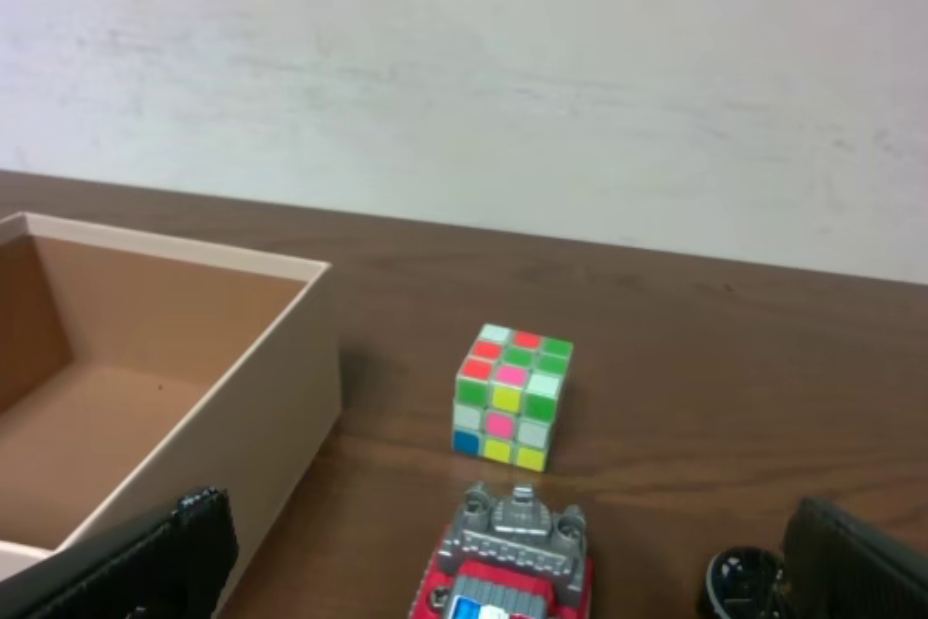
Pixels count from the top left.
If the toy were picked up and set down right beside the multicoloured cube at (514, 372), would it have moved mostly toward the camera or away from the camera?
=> away from the camera
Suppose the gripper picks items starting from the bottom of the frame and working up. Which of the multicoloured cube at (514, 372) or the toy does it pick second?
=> the multicoloured cube
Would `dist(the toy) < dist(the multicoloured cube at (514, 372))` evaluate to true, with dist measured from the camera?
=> yes
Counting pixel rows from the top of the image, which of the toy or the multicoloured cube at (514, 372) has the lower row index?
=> the multicoloured cube
